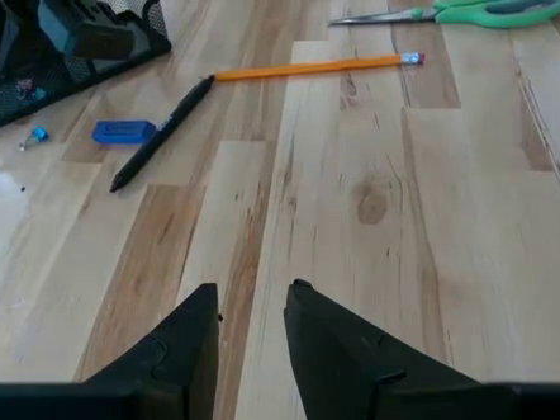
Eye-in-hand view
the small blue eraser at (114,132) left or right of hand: left
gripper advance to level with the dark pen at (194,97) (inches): 10.2
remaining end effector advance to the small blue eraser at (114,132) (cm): 23.3
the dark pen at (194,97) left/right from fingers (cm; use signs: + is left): 3.3
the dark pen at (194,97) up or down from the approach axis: up
